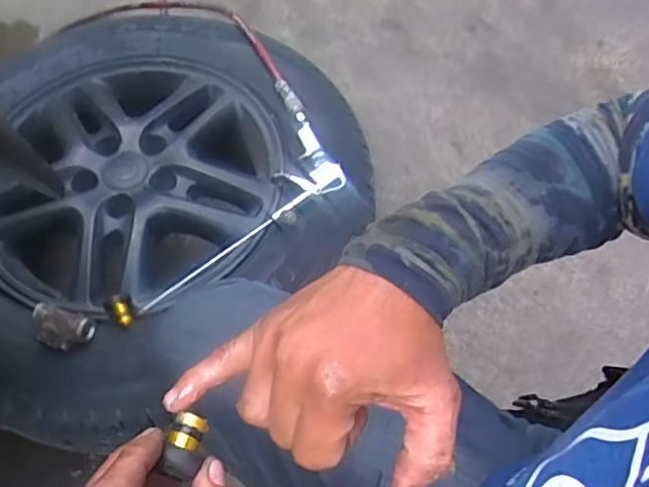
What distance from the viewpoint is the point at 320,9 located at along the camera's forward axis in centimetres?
134.6

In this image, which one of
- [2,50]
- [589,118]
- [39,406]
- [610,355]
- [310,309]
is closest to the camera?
[310,309]

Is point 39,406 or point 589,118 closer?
point 589,118

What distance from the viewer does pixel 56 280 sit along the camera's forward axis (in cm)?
100.0

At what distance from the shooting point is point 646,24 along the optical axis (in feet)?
4.050

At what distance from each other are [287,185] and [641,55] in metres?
0.849

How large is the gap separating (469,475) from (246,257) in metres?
0.371

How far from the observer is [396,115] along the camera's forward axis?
1.162 meters

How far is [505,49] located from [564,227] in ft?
3.139

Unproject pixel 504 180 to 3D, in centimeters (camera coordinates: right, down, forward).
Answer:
(11.3, -4.0, 37.5)

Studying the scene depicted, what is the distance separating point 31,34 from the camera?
131.3 cm

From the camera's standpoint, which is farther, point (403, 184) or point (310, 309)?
point (403, 184)

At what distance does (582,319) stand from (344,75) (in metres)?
0.654

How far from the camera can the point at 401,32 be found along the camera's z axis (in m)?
1.305

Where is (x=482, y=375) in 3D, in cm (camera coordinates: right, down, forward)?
(23.3, 19.6, 88.5)

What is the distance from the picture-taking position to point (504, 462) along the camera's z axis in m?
0.467

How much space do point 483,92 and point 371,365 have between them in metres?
1.017

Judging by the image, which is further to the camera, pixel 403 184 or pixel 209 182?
pixel 403 184

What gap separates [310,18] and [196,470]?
121.5 cm

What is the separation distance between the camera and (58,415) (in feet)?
2.094

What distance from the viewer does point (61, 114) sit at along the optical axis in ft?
2.895

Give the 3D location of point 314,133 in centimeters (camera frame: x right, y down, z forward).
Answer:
(-1.4, -15.1, 80.7)

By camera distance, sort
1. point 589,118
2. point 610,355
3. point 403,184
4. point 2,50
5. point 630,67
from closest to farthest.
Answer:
point 589,118, point 610,355, point 403,184, point 630,67, point 2,50
